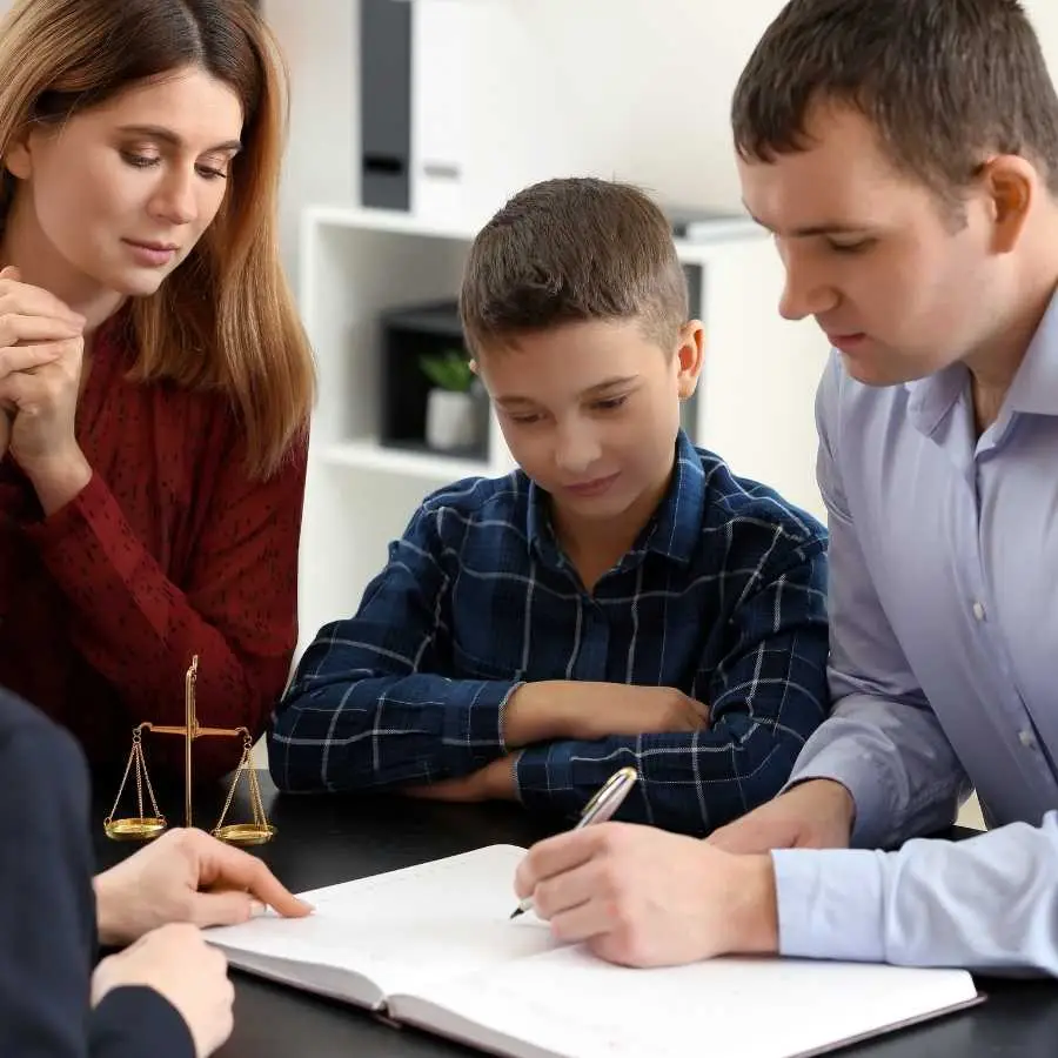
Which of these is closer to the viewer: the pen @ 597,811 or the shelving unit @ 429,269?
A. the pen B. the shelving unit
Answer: A.
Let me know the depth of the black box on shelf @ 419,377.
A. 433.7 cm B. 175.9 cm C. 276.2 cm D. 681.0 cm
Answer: A.
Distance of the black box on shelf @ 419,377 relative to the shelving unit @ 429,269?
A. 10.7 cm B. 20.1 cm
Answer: B.
